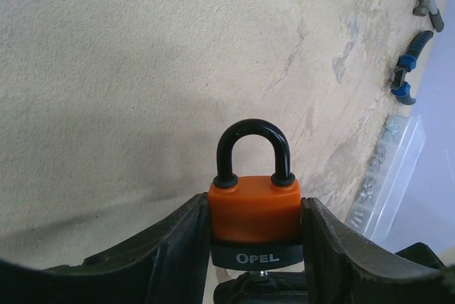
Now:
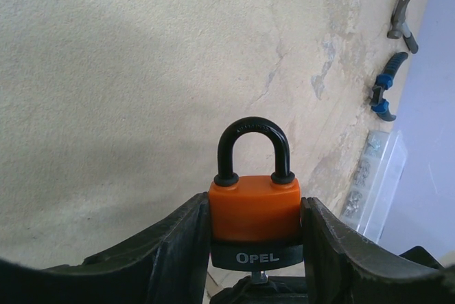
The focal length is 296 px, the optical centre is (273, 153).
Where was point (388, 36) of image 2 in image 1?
[414, 13]
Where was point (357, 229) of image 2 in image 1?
[371, 217]
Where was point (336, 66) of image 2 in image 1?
[359, 46]
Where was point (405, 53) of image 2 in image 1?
[430, 32]
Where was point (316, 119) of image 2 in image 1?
[335, 104]
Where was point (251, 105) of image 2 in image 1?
[269, 91]
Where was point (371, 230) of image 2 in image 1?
[384, 217]
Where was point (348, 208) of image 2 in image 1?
[362, 194]
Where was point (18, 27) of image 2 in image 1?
[8, 5]
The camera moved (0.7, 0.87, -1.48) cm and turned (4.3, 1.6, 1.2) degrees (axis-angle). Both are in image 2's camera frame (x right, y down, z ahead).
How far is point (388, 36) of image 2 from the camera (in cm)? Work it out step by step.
Match in image 1: (414, 13)
Lens distortion: small
Without the rotation = (414, 13) rotated by (-4.3, -1.6, -1.2) degrees = (397, 38)
Parallax in x = 397 - 388 = 9 px, too small to triangulate
Estimated depth ≈ 43.1 cm
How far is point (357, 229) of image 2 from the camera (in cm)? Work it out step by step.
Match in image 1: (371, 217)
Lens distortion: small
Without the rotation = (371, 217) rotated by (-4.3, -1.6, -1.2) degrees = (365, 238)
Parallax in y = 238 - 229 = 9 px, too small to triangulate
Estimated depth ≈ 44.8 cm
